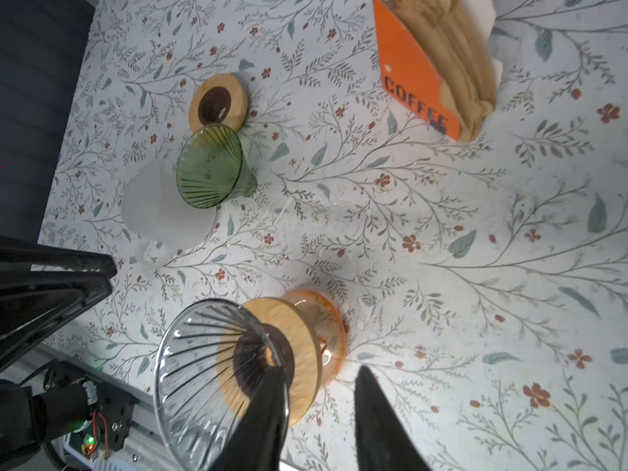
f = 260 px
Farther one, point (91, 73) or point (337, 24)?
point (91, 73)
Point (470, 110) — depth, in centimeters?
24.4 centimetres
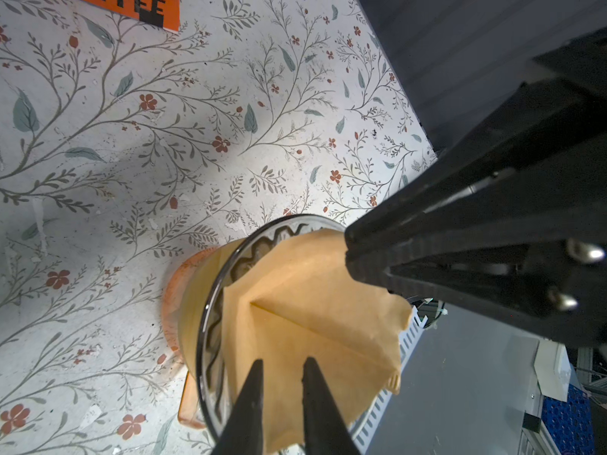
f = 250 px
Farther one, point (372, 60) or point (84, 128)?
point (372, 60)
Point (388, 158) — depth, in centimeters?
43.9 centimetres
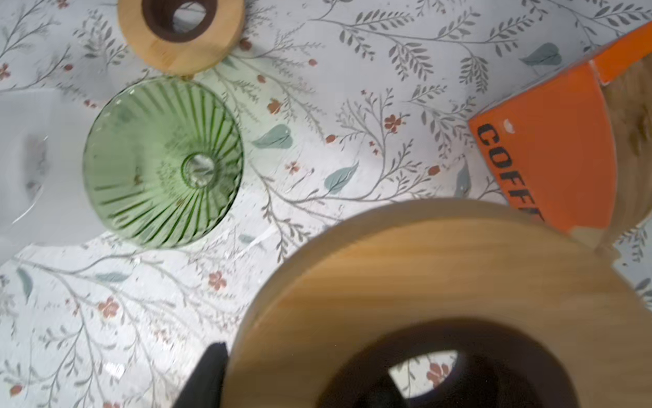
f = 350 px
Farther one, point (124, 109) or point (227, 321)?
point (227, 321)
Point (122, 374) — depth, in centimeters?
27.2 centimetres
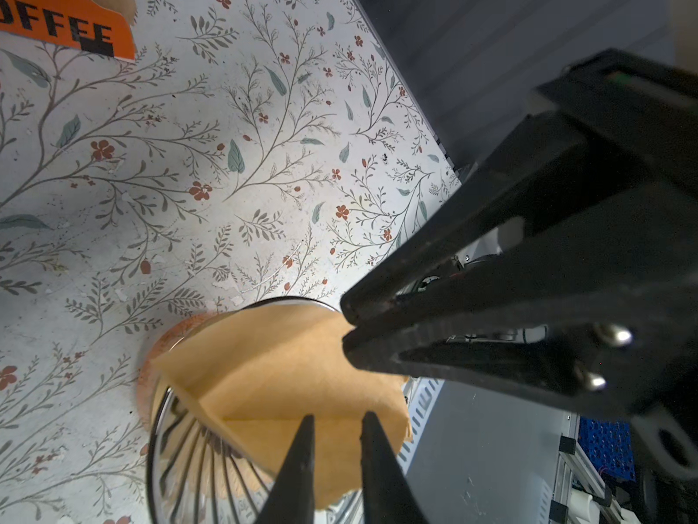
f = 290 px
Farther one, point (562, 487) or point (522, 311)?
point (562, 487)
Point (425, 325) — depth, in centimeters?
7.6 centimetres
